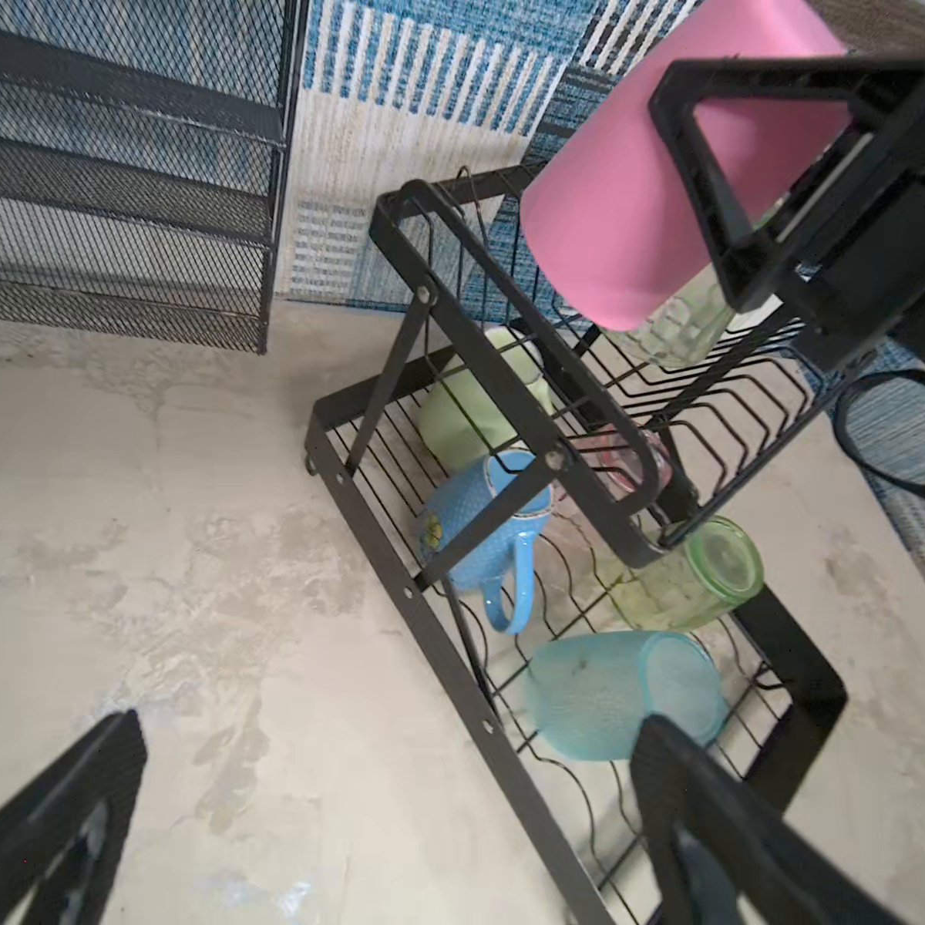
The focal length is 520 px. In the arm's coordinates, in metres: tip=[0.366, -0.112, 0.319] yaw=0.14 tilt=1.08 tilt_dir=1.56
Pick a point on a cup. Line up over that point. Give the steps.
Cup: at (608, 679)
Spot straight below the gripper: (267, 796)
Offset right in the picture ≈ 0.195 m
Offset up in the picture ≈ 0.056 m
Picture right, in the arm's axes = (cos(yaw), sin(yaw)) = (cos(0.14), sin(0.14)) = (0.990, 0.140)
Picture up, in the arm's axes = (-sin(yaw), cos(yaw)) = (-0.140, 0.990)
Move = offset right · picture right + offset up · picture up = 0.195 · (0.990, 0.140) + 0.056 · (-0.140, 0.990) = (0.185, 0.083) m
New position = tip + move = (0.366, -0.112) + (0.185, 0.083) = (0.551, -0.029) m
Distance to move = √(0.185² + 0.083²) = 0.203 m
Lined up to begin with (within 0.02 m)? 0.203 ≥ 0.02, so no
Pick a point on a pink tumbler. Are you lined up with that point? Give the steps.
Pink tumbler: at (613, 236)
Spot straight below the gripper: (267, 796)
Offset right in the picture ≈ 0.081 m
Offset up in the picture ≈ 0.154 m
Picture right, in the arm's axes = (cos(yaw), sin(yaw)) = (cos(0.14), sin(0.14)) = (0.990, 0.140)
Picture up, in the arm's axes = (-sin(yaw), cos(yaw)) = (-0.140, 0.990)
Move = offset right · picture right + offset up · picture up = 0.081 · (0.990, 0.140) + 0.154 · (-0.140, 0.990) = (0.059, 0.164) m
New position = tip + move = (0.366, -0.112) + (0.059, 0.164) = (0.425, 0.052) m
Distance to move = √(0.059² + 0.164²) = 0.174 m
Lined up (within 0.02 m)? 0.174 ≥ 0.02, so no
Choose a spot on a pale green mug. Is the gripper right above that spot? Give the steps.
Pale green mug: at (453, 441)
Spot straight below the gripper: (267, 796)
Offset right in the picture ≈ 0.124 m
Offset up in the picture ≈ 0.247 m
Picture right, in the arm's axes = (cos(yaw), sin(yaw)) = (cos(0.14), sin(0.14)) = (0.990, 0.140)
Picture up, in the arm's axes = (-sin(yaw), cos(yaw)) = (-0.140, 0.990)
Move = offset right · picture right + offset up · picture up = 0.124 · (0.990, 0.140) + 0.247 · (-0.140, 0.990) = (0.088, 0.262) m
New position = tip + move = (0.366, -0.112) + (0.088, 0.262) = (0.454, 0.150) m
Distance to move = √(0.088² + 0.262²) = 0.276 m
Lined up (within 0.02 m)? 0.276 ≥ 0.02, so no
